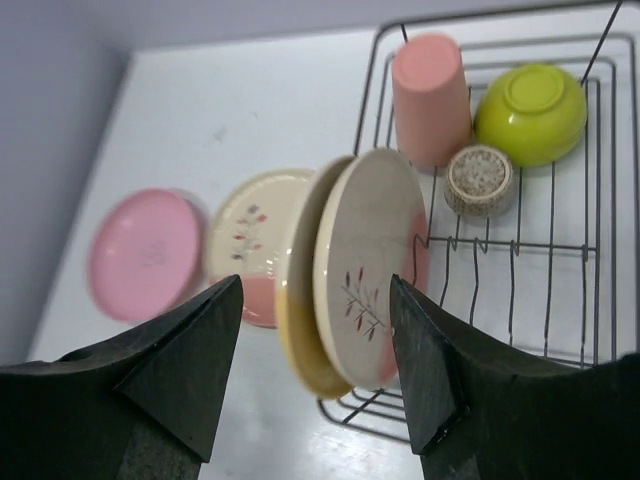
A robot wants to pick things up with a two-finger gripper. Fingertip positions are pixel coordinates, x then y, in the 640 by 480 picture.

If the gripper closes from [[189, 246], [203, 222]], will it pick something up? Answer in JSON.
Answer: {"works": false, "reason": "slips"}

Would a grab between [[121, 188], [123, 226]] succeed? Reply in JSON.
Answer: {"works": false, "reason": "slips"}

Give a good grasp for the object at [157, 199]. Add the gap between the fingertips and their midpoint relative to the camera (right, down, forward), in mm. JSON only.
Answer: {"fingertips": [[138, 187], [144, 221]], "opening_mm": 65, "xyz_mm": [-292, -53, 612]}

